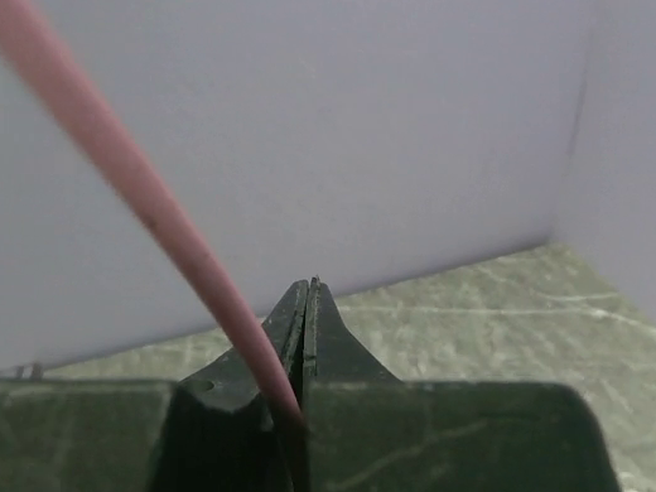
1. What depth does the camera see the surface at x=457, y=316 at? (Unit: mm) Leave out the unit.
607
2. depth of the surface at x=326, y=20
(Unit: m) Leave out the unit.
0.474
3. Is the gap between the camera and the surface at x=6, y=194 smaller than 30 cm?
no
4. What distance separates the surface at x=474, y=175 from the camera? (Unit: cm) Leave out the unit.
62.2
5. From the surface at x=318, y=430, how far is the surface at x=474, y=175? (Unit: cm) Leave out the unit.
62.6
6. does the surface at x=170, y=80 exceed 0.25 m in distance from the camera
yes
